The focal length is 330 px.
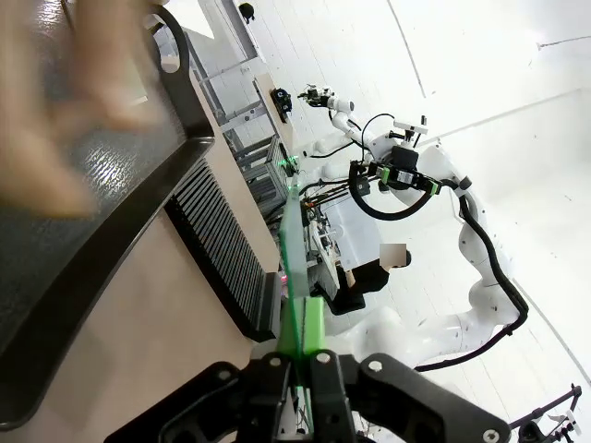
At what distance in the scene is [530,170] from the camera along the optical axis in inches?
167.63

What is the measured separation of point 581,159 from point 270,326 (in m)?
6.07

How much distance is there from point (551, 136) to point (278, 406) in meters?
5.70

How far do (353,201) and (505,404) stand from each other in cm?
226.4

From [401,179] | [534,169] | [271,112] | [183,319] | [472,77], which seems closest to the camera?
[183,319]

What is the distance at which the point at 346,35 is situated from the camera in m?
3.60

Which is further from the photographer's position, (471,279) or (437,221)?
(437,221)

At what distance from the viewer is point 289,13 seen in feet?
11.44

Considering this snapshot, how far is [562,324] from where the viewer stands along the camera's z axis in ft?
8.05

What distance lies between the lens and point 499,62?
11.617 ft

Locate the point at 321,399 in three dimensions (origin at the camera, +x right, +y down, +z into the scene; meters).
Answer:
(0.008, 0.051, 0.089)

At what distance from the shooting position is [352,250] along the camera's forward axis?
102.56 inches

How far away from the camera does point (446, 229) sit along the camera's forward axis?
4.62 metres

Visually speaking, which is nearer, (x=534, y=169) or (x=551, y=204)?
(x=551, y=204)

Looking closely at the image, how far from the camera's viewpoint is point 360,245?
2600 millimetres

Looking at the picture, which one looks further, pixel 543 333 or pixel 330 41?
pixel 330 41

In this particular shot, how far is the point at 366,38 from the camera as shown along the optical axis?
359.8cm

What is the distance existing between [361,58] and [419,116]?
1081 millimetres

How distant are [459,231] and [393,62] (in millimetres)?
2524

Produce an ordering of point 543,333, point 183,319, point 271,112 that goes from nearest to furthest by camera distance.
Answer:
point 183,319
point 271,112
point 543,333

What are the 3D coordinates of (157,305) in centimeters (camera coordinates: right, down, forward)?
(-15.5, 8.8, 34.6)

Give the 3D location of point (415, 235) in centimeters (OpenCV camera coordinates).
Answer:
(179.6, 14.5, 483.0)

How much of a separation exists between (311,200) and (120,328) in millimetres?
2313
